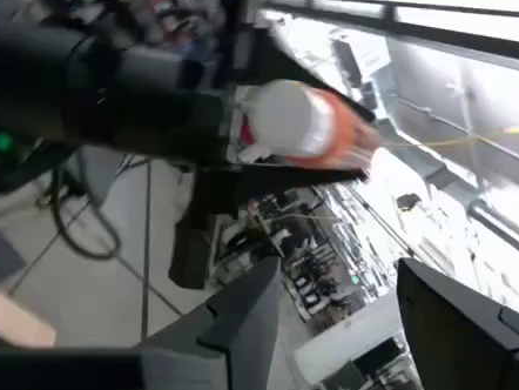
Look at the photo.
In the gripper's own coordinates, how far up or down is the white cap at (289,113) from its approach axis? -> Up: 3.9 centimetres
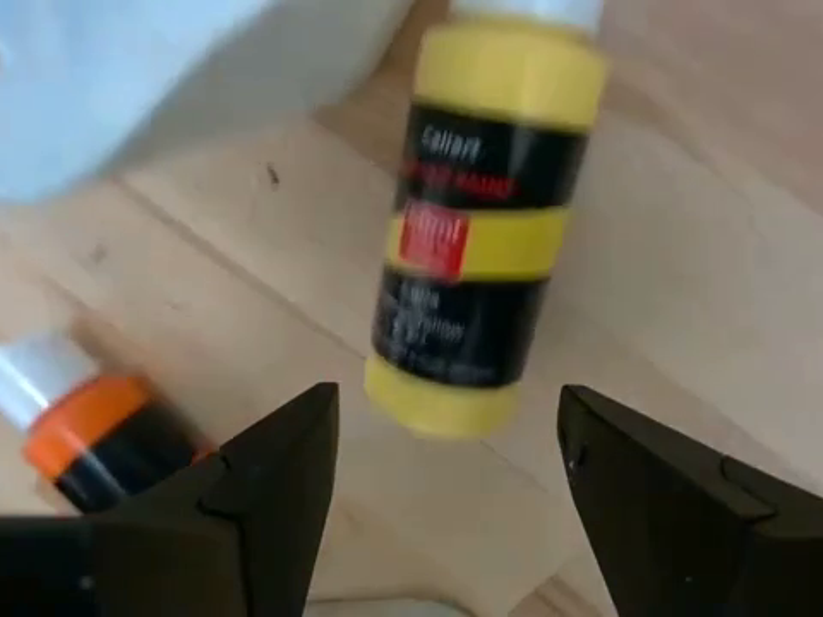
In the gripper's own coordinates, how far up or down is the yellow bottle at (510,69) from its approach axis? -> Up: 6.1 centimetres
